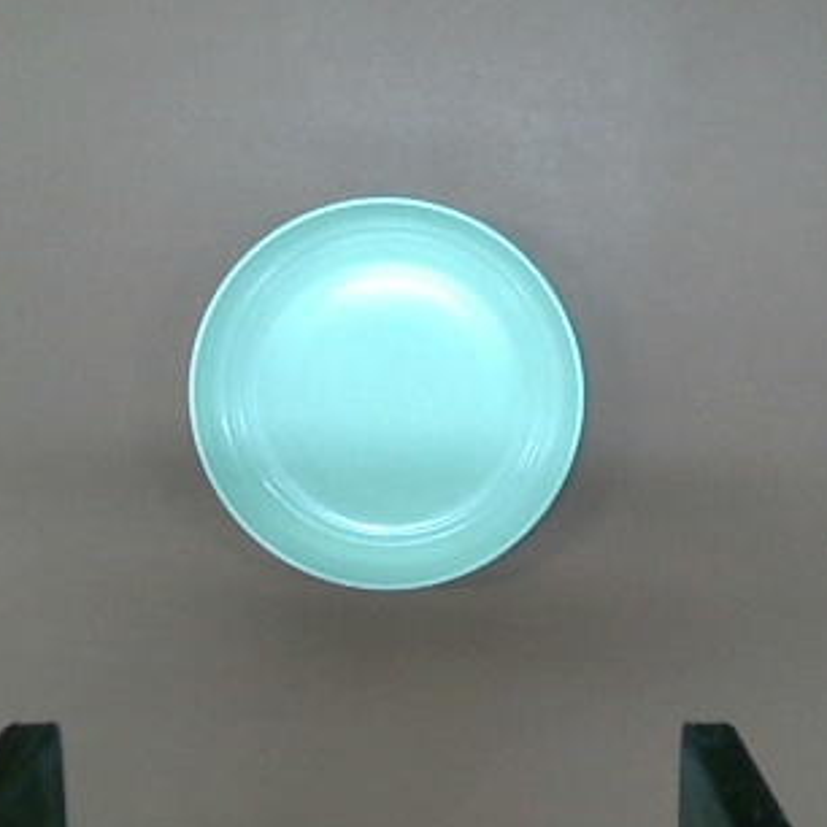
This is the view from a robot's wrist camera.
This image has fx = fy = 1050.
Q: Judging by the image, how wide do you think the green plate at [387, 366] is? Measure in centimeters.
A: The width of the green plate at [387, 366] is 19.5 centimeters.
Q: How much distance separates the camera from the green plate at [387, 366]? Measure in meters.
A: From the lens, the green plate at [387, 366] is about 0.540 meters away.
